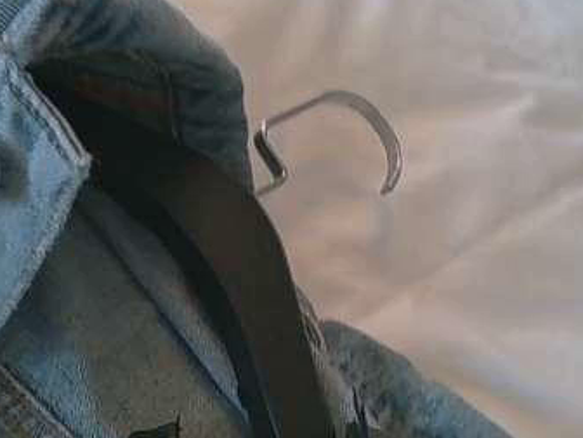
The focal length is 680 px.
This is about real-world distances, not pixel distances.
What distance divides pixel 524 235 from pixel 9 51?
272 millimetres

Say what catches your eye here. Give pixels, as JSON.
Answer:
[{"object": "black clothes hanger", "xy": [242, 268]}]

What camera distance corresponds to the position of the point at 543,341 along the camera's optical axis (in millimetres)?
322

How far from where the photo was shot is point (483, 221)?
0.349 m

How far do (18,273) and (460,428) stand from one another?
0.144 metres

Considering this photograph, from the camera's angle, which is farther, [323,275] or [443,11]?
[443,11]

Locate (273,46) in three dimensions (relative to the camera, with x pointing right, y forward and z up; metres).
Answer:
(-0.010, 0.355, 0.087)

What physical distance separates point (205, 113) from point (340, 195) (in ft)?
0.355

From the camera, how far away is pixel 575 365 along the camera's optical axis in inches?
12.57

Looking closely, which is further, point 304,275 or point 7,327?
point 304,275

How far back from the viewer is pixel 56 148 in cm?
15.4

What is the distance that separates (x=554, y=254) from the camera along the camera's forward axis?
35.4cm

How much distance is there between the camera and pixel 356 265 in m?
0.309

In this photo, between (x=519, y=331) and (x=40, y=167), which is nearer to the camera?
(x=40, y=167)

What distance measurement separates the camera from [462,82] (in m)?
0.404

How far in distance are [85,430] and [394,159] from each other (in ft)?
0.714

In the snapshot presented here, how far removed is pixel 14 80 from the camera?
0.156m

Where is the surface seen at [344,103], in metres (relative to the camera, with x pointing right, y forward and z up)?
(0.026, 0.359, 0.058)
